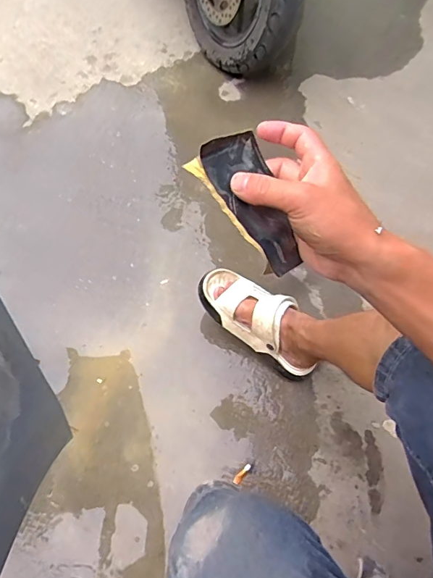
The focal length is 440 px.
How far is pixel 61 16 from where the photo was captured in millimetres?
1243

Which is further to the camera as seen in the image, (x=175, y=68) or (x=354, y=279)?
(x=175, y=68)

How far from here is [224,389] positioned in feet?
2.62

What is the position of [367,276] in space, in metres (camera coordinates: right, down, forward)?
(0.109, -0.009, 0.320)

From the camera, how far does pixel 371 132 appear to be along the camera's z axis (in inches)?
42.70

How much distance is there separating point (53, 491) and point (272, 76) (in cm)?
106.6

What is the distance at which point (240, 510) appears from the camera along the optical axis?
1.112 ft

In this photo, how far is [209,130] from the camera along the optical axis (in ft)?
3.70

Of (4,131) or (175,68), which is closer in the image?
(4,131)

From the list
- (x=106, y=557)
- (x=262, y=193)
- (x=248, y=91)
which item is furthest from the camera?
(x=248, y=91)

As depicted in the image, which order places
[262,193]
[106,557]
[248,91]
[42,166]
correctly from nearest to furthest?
[262,193] < [106,557] < [42,166] < [248,91]

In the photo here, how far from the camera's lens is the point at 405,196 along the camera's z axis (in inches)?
39.09

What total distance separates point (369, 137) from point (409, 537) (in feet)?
2.79

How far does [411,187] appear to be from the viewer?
39.52 inches

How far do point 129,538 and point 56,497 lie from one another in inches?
5.57

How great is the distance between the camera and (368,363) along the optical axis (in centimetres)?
51.1

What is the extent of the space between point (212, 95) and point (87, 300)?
636mm

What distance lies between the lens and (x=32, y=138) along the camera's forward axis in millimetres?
1058

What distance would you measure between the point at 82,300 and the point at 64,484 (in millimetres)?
331

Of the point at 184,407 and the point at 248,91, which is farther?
the point at 248,91

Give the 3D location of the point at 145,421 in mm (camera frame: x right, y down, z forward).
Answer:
(-126, 234, 769)

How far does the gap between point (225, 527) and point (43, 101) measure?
1106 millimetres

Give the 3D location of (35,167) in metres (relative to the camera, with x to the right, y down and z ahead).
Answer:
(-0.418, -0.279, 1.019)
